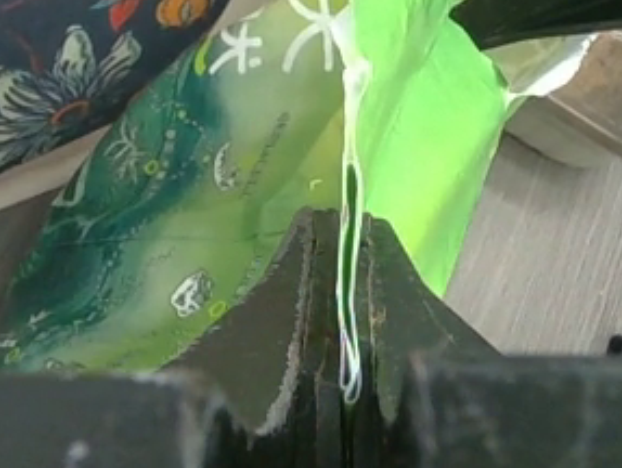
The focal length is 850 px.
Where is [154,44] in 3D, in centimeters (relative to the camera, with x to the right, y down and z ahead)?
(-6.0, -7.3, 32.4)

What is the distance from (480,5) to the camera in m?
0.244

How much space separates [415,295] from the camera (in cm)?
10.2

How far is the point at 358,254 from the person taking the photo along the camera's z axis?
0.119 m

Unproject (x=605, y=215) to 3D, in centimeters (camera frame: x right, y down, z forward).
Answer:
(18.8, -1.2, 53.3)

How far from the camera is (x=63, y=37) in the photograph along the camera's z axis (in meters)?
0.299

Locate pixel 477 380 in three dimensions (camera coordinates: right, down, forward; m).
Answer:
(0.007, 0.006, 0.035)

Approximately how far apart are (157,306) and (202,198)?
0.126ft

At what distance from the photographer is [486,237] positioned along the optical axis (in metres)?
0.492

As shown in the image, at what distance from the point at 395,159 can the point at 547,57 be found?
10.8 cm

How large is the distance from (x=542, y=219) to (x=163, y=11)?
0.291 m

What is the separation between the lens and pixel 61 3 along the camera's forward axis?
286 millimetres

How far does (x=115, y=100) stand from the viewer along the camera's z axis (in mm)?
347

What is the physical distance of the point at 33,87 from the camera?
0.313 meters

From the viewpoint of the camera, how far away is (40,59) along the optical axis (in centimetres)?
30.4

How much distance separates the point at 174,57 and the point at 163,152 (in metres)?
0.069
